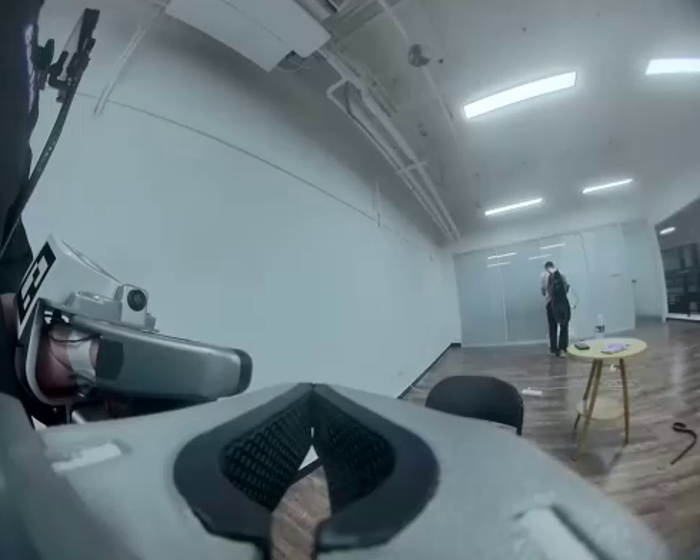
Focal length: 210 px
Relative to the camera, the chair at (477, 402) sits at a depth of 0.81m.
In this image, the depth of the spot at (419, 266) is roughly 3.39m.
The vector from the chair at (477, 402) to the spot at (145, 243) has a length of 1.57m.
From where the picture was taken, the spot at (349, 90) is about 1.41m away.
